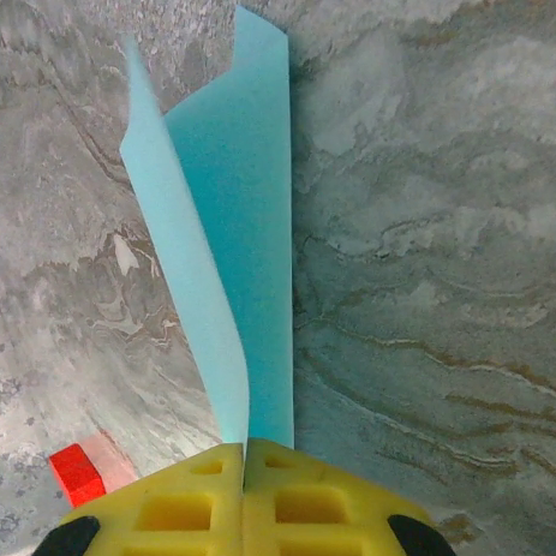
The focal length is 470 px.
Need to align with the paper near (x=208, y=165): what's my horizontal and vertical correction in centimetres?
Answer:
Left 0.8 centimeters and up 4.9 centimeters.
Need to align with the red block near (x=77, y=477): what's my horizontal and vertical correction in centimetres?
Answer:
Left 14.6 centimeters and down 26.3 centimeters.
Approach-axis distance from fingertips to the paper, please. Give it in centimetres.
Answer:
5.2 centimeters.
